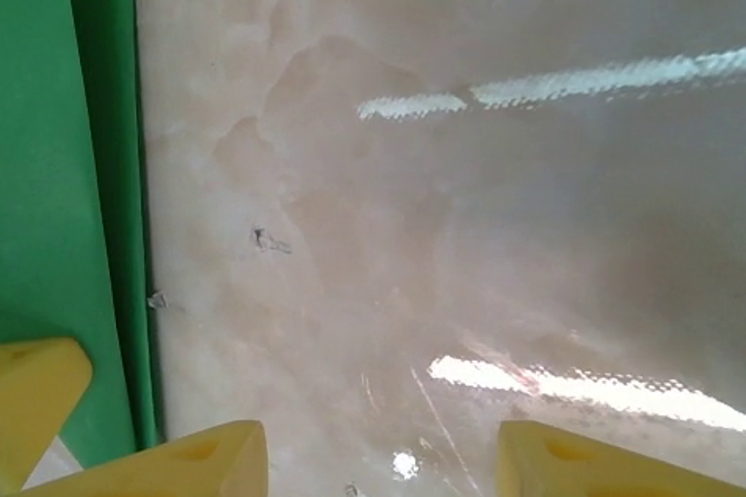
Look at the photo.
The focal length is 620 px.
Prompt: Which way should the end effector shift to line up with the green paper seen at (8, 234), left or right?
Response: left

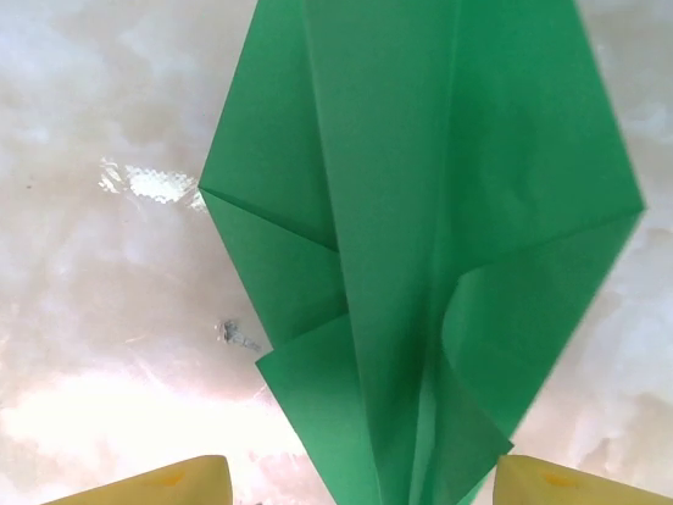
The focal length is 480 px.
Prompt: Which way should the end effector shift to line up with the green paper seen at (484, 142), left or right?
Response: right

